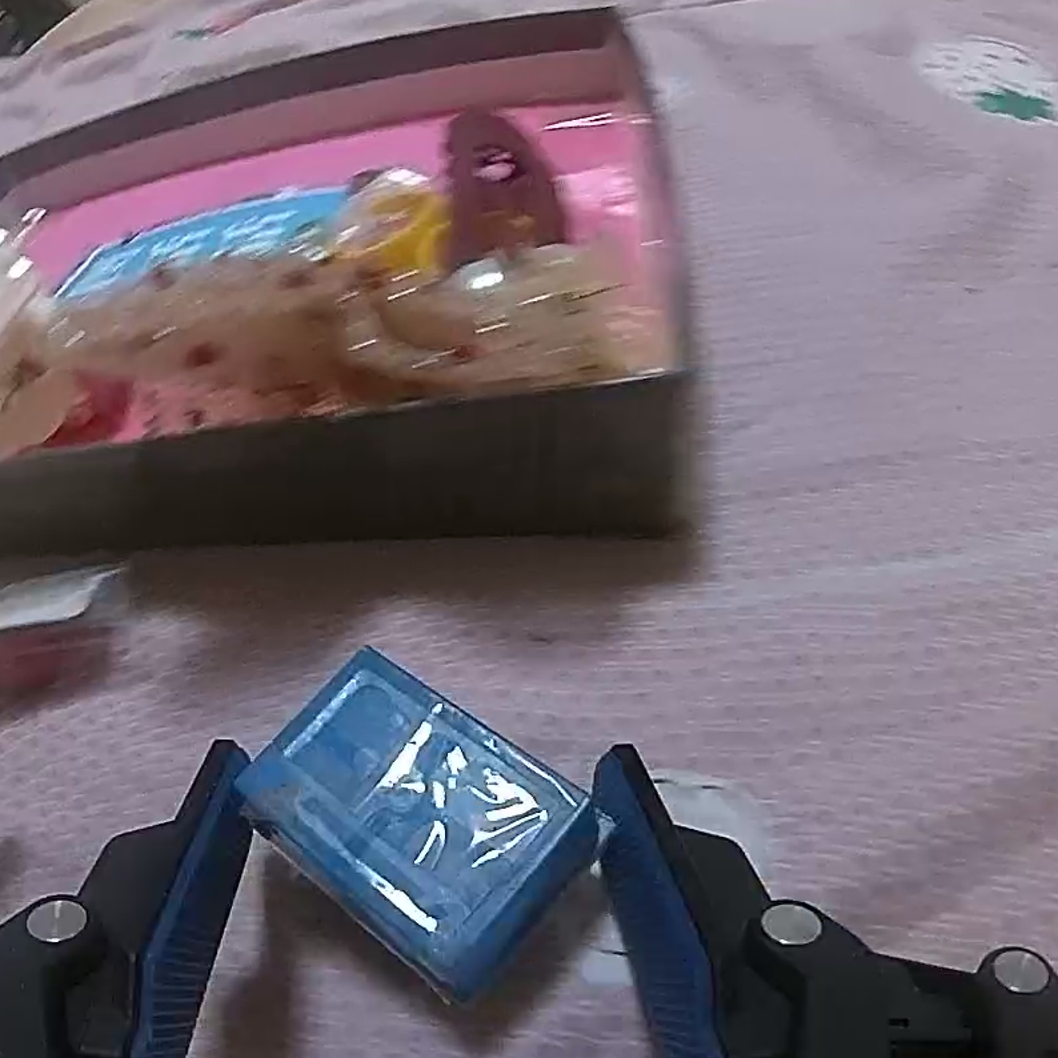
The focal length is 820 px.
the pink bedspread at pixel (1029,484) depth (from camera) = 0.13 m
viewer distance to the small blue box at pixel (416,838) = 0.10 m
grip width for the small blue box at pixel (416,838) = 0.03 m
